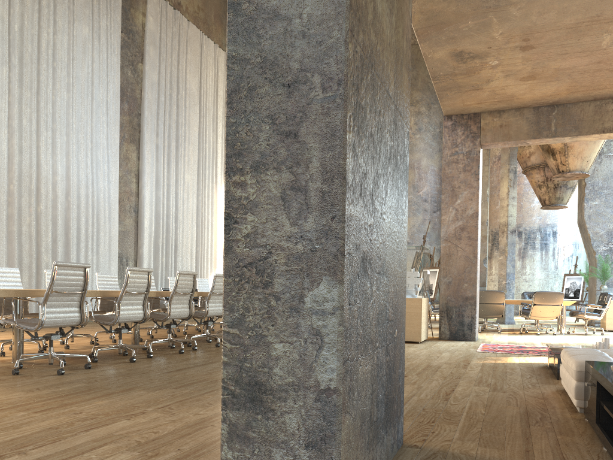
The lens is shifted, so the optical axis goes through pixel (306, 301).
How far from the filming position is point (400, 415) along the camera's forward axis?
8.71ft

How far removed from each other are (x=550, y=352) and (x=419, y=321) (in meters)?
2.67

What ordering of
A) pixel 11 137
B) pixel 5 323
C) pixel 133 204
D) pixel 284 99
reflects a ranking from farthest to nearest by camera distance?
pixel 133 204, pixel 11 137, pixel 5 323, pixel 284 99

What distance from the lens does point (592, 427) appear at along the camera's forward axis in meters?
3.06

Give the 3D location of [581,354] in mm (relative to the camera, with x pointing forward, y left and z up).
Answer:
(3855, -2015, -389)

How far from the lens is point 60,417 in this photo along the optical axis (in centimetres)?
319

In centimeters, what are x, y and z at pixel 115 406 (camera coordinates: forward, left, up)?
(349, 127, -70)

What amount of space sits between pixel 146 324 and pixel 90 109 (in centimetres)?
506

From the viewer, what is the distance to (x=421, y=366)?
18.6 ft

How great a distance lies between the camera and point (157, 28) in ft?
46.0

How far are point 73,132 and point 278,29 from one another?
11.2 metres

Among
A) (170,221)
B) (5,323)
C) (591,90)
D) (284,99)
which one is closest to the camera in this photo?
(284,99)

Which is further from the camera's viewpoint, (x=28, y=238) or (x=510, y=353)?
(x=28, y=238)

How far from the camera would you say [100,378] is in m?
4.57

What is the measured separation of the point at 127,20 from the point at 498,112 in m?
9.73

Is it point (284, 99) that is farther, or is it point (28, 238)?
point (28, 238)

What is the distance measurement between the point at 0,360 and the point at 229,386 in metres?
4.84

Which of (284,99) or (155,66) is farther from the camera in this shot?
(155,66)

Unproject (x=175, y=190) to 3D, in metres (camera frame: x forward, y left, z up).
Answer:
(15.02, 3.73, 3.17)

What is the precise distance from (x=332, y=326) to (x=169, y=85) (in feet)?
48.7

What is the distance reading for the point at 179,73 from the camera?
1501cm

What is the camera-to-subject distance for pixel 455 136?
353 inches

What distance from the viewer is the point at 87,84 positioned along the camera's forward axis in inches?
464
